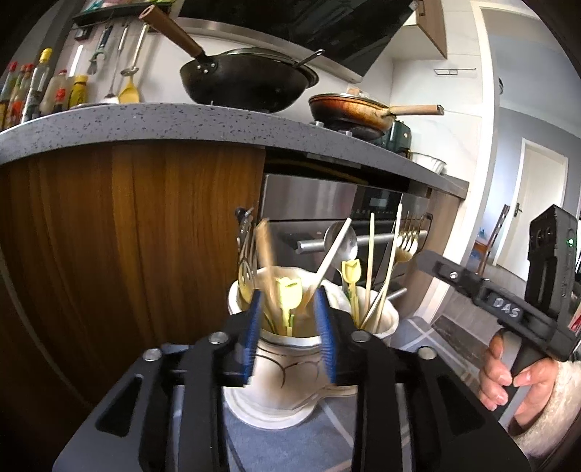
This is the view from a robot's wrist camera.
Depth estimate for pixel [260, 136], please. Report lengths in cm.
About 26.3cm from the camera.
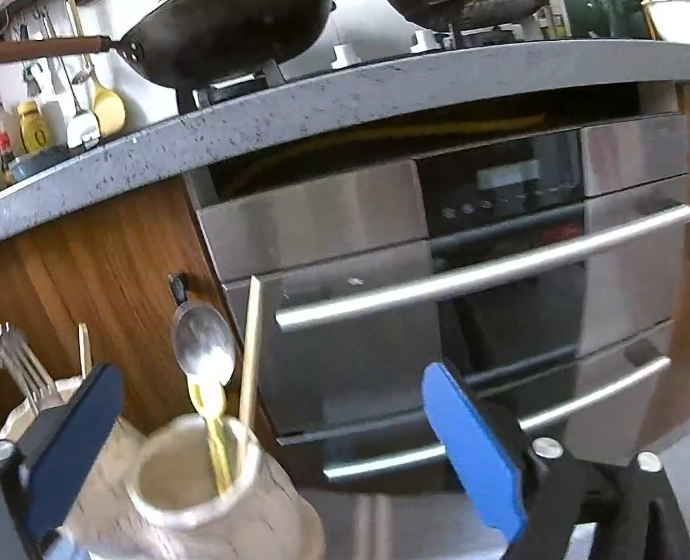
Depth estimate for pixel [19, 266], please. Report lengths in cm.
About 34.5cm from the camera.
